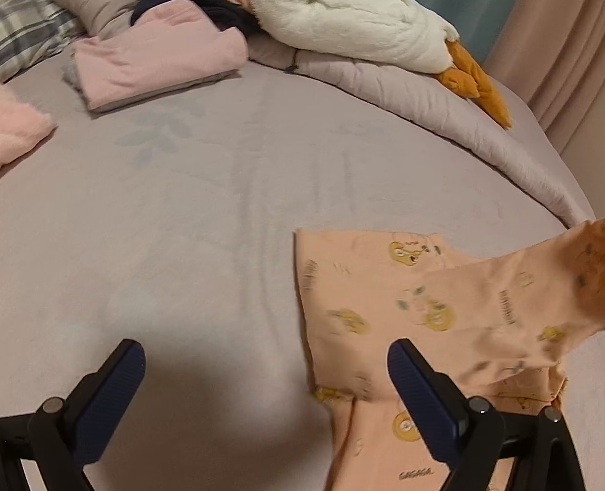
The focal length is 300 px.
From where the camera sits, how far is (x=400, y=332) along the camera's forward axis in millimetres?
231

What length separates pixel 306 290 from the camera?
0.227 m

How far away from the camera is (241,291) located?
212mm

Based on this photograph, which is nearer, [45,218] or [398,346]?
[398,346]

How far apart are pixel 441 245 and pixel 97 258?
0.335 metres

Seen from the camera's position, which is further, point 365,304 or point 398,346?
point 365,304

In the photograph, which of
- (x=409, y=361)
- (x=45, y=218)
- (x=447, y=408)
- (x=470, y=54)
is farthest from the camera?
(x=470, y=54)

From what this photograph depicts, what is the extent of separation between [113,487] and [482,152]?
72.5 cm

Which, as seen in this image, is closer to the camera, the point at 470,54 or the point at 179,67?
the point at 179,67

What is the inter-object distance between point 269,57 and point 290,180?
0.336 metres

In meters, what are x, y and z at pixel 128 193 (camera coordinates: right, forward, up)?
(-0.153, 0.231, 0.048)

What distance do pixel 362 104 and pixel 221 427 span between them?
0.529m

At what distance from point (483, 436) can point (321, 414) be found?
0.470ft

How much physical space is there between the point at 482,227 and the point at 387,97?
29.1 centimetres

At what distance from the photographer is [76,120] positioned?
26.8 centimetres

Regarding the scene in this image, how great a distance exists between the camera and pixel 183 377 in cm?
16.4

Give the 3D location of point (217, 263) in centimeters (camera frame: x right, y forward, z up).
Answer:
(-6.5, 22.0, -1.3)

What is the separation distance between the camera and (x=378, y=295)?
24.8 centimetres

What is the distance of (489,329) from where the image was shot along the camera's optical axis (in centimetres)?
26.3

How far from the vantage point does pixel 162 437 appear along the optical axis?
0.448ft

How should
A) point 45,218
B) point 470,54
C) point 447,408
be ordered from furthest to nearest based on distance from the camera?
point 470,54 → point 45,218 → point 447,408

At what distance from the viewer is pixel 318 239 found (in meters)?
0.264

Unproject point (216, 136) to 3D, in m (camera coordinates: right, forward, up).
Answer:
(-0.095, 0.313, 0.125)
